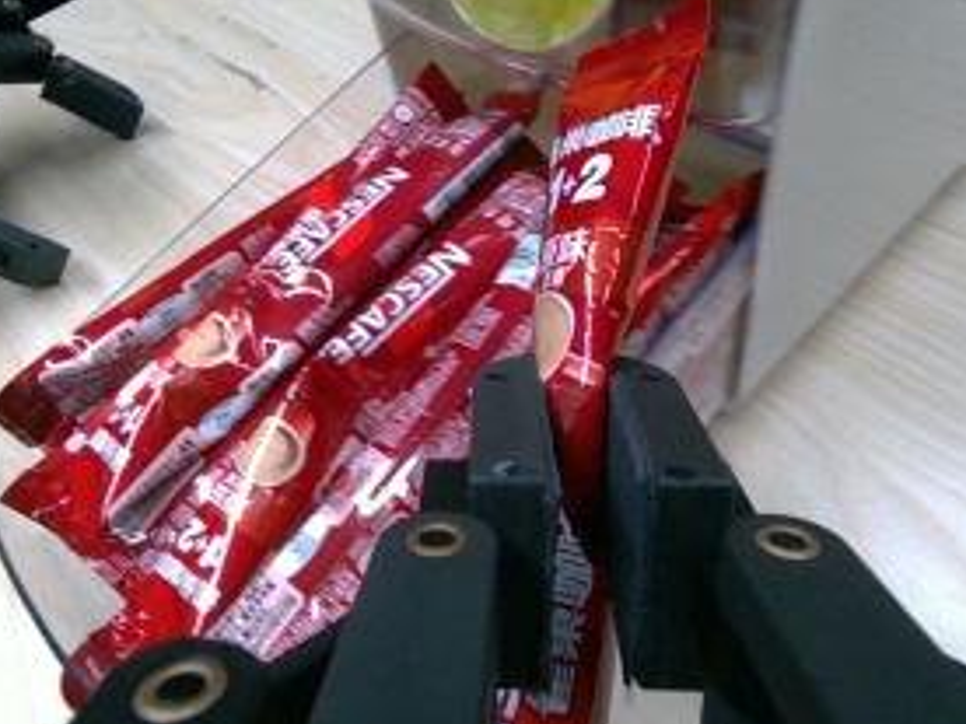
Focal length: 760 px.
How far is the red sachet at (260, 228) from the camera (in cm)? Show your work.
Real size ≈ 14.0 cm
Edges: (7, 428), (446, 82)
Size in the image = √((446 − 7)² + (428 − 82)²) = 559 px
Distance = focal length × real size / size in the image = 760 × 14.0 / 559 = 19.0 cm
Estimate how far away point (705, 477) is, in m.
0.07
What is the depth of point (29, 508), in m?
0.17
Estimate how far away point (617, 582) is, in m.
0.08
